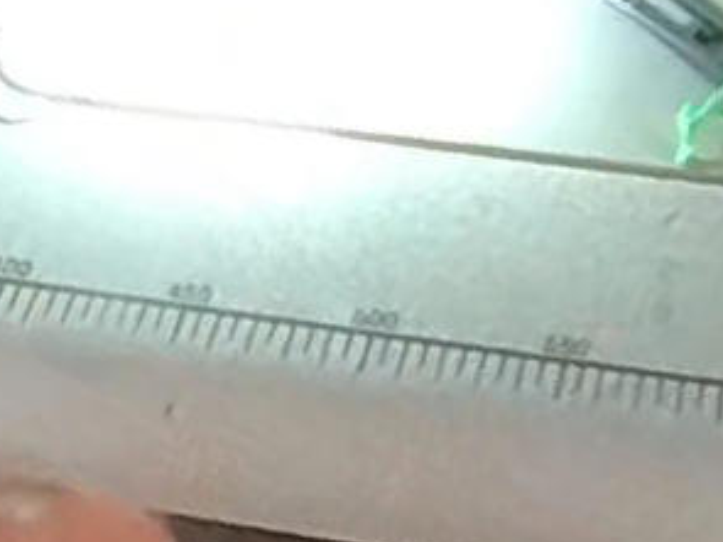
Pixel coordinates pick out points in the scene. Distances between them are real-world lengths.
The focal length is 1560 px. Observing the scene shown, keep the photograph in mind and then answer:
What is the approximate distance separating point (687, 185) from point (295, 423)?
12.5 centimetres

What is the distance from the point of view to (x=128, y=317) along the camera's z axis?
407 millimetres

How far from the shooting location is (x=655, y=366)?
0.39 m

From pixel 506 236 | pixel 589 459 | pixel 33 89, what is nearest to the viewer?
pixel 589 459

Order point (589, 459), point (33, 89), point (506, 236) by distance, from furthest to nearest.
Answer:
point (33, 89)
point (506, 236)
point (589, 459)

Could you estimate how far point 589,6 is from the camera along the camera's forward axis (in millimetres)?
463

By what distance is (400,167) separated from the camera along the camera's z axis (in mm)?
435

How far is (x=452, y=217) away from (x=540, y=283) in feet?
0.11

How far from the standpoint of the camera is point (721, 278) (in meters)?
0.40

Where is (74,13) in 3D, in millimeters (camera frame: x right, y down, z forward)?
(-87, -79, 479)

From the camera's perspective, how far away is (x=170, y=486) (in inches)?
15.47

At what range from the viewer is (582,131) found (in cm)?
43.7

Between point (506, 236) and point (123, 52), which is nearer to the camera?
point (506, 236)

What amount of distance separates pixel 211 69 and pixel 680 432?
17.9cm

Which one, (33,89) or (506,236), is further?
(33,89)

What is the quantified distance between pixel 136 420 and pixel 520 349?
0.10 metres

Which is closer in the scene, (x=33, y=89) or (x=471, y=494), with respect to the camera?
(x=471, y=494)

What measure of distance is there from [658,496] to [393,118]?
13.8cm

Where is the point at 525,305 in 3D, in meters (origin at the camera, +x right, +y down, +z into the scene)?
(0.042, 0.009, 0.399)

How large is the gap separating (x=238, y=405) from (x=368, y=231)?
0.196ft

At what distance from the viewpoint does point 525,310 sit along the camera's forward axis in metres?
0.40

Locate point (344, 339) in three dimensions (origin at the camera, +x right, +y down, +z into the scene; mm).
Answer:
(-4, 17, 397)

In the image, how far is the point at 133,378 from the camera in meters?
0.40
